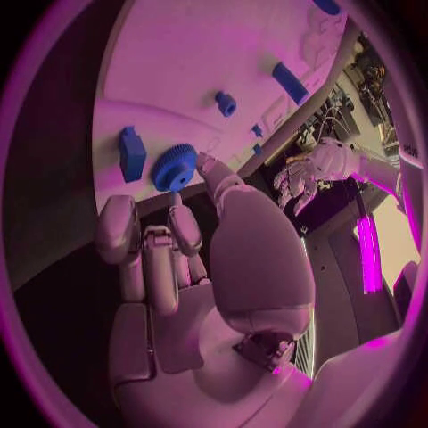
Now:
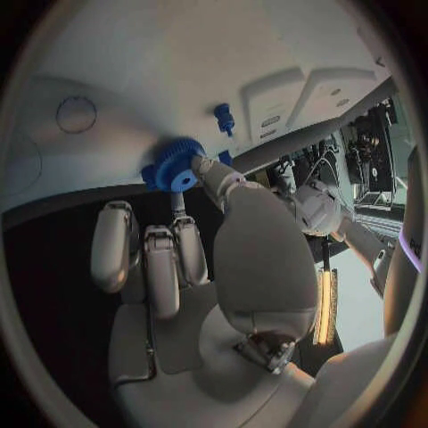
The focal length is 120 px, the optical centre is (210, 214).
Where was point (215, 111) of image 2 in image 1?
[252, 128]
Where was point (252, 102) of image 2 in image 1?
[267, 119]
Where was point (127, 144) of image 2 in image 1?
[220, 154]
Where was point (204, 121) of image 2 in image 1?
[248, 134]
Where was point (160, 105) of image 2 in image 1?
[235, 135]
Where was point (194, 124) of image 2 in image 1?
[244, 137]
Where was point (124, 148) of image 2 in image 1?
[218, 156]
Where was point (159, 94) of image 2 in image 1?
[236, 131]
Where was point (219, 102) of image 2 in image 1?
[254, 125]
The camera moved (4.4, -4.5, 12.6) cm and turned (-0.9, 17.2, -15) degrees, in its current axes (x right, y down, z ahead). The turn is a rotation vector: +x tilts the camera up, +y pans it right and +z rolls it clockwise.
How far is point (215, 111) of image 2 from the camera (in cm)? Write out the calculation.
Same point in image 1: (252, 128)
Lens distortion: too large to triangulate
Depth by eye: about 8.8 cm
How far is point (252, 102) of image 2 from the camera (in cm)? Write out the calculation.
Same point in image 1: (267, 119)
Lens distortion: too large to triangulate
Depth by eye: about 7.9 cm
